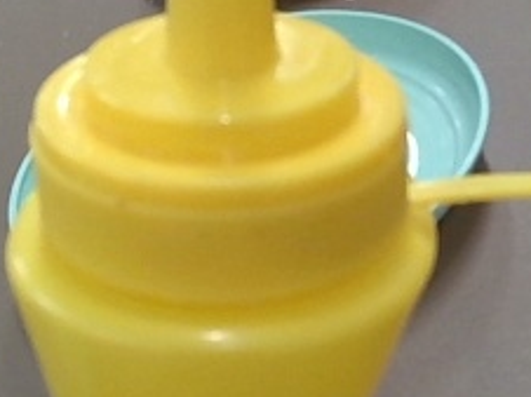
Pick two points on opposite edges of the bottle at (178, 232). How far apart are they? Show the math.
True size ≈ 3.7 cm
Endpoints: (38, 173), (401, 328)
Size in the image = √((401 − 38)² + (328 − 173)²) = 395 px
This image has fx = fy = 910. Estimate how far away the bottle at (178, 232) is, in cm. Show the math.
Distance from the camera = focal length × true size ÷ size in the image = 910 × 3.7 ÷ 395 = 8.5 cm
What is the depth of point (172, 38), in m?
0.082
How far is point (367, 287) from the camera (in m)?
0.085
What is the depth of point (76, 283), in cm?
8.1
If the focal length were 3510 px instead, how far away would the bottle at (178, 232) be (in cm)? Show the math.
Distance from the camera = focal length × true size ÷ size in the image = 3510 × 3.7 ÷ 395 = 32.9 cm
